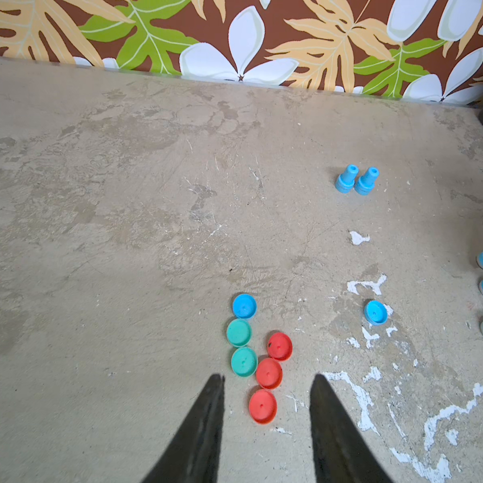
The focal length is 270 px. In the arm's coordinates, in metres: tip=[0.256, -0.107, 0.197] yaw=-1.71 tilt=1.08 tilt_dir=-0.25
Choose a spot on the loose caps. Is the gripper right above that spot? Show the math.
Loose caps: at (269, 374)
Going straight down, the gripper lands at: (227, 416)
Offset right in the image ≈ 0.039 m
Offset up in the image ≈ 0.034 m
Image right, in the arm's axes = (cos(yaw), sin(yaw)) = (cos(-1.71), sin(-1.71)) = (-0.139, -0.990)
Image up, in the arm's axes = (-sin(yaw), cos(yaw)) = (0.990, -0.139)
Move = offset right * image right + offset up * image up = 0.039 * (-0.139, -0.990) + 0.034 * (0.990, -0.139) = (0.028, -0.043) m
Goal = tip + move = (0.256, -0.107) + (0.028, -0.043) = (0.284, -0.150) m
Length of the move = sqrt(0.028^2 + (-0.043)^2) = 0.051 m
Lined up (within 0.02 m)? 0.051 >= 0.02, so no
